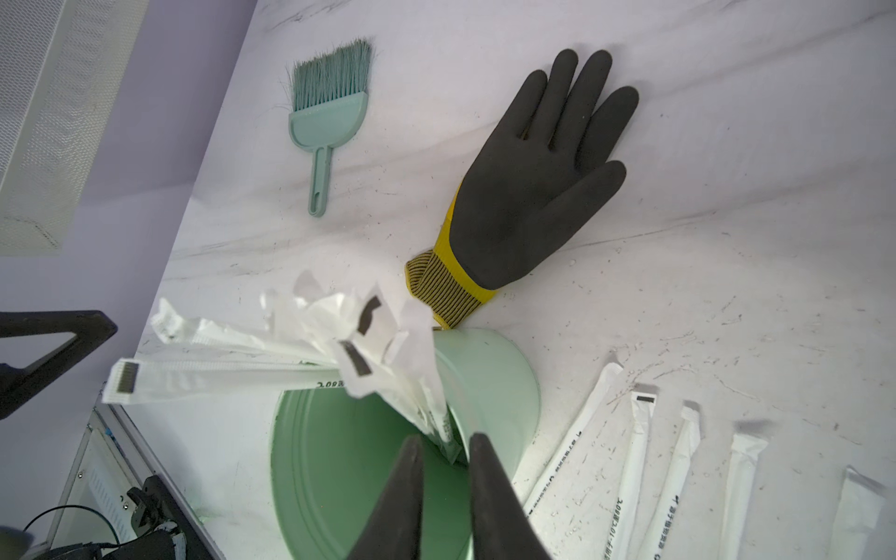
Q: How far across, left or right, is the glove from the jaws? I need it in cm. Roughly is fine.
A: right by 7
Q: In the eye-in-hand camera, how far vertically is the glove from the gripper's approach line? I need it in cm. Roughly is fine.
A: up by 4
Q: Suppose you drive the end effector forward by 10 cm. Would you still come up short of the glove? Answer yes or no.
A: yes
